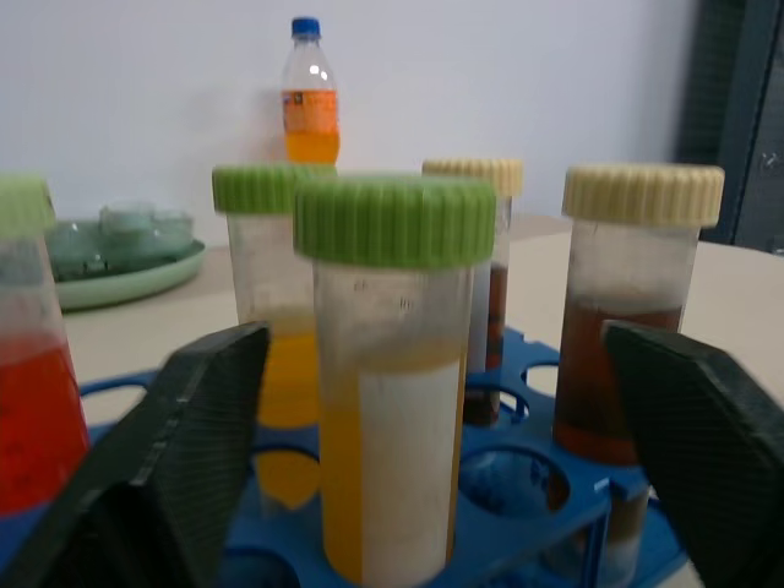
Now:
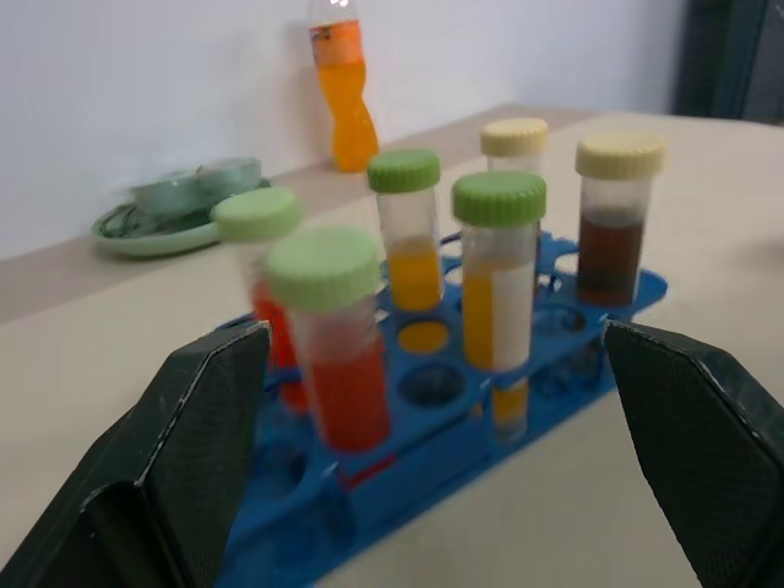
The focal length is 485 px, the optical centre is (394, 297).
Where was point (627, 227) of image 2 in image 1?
[651, 313]
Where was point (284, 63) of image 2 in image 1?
[254, 127]
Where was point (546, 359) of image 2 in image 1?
[486, 568]
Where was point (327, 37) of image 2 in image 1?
[299, 102]
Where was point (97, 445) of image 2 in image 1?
on the gripper
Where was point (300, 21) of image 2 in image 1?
[275, 87]
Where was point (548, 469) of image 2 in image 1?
out of view
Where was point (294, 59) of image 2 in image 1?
[266, 125]
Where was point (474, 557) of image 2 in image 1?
out of view
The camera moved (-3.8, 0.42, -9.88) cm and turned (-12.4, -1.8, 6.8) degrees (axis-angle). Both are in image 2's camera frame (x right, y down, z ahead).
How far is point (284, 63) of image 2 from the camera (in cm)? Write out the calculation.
Same point in image 1: (254, 127)
Lens distortion: small
Without the rotation = (254, 127) rotated by (12.4, 1.8, -6.8) degrees = (229, 20)
Disparity in x = 229 − 284 = -55 px
Pixels from centre = 229 − 394 = -165 px
Depth = (focal length × move right − pixels from centre × move ahead) / disparity = (485 × (-3.8) − (-165) × (-9.88)) / (-55) = (-1843 − 1630.2) / (-55) = -3473.2 / (-55) = 63.1 cm
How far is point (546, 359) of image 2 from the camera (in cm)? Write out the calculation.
Same point in image 1: (486, 568)
Lens distortion: small
Without the rotation = (486, 568) rotated by (12.4, 1.8, -6.8) degrees = (516, 433)
Disparity in y = 433 − 359 = 74 px
Pixels from centre = 433 − 297 = 136 px
Depth = (focal length × move down − pixels from centre × move ahead) / disparity = (485 × 0.42 − 136 × (-9.88)) / 74 = (203.7 − (-1343.68)) / 74 = 1547.38 / 74 = 20.9 cm
